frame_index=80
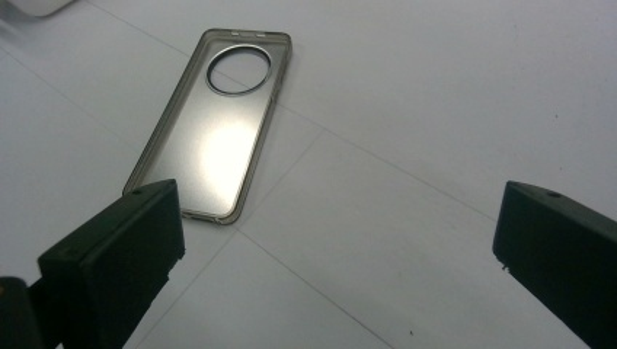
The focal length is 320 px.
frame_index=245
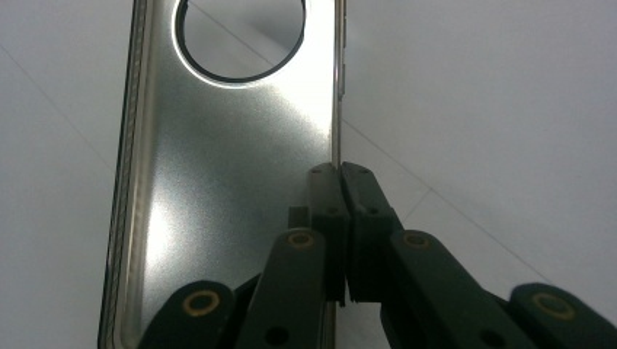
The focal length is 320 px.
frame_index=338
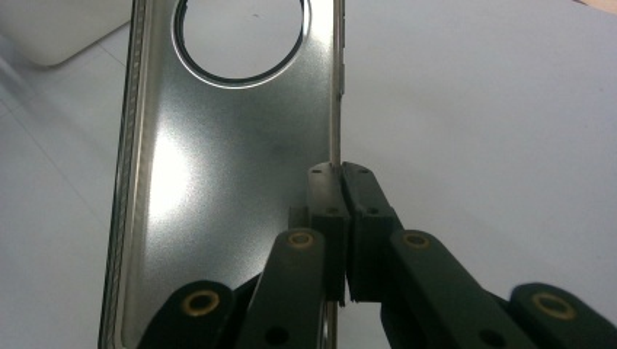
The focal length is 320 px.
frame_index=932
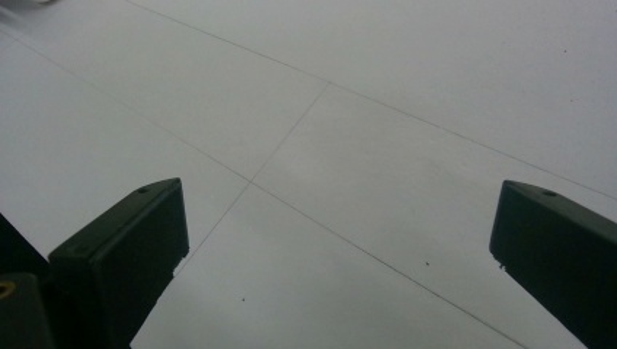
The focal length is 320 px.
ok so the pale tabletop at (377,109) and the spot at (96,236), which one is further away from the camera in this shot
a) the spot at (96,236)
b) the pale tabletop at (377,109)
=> b)
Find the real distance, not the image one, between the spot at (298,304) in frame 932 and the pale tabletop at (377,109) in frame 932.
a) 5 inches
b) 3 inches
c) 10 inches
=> a)
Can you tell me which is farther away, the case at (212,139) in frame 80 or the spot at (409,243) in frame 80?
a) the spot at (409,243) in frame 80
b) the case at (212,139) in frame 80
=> b)
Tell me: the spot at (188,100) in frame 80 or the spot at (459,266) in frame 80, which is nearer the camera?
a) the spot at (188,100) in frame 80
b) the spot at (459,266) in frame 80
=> b)
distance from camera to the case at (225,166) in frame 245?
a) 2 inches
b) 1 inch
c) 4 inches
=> c)
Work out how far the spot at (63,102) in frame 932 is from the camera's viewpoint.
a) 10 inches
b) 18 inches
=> a)
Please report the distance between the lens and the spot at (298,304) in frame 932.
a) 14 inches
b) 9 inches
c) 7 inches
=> c)
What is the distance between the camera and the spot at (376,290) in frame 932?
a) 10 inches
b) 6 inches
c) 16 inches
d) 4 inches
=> b)
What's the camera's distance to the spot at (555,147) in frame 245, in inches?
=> 5 inches.
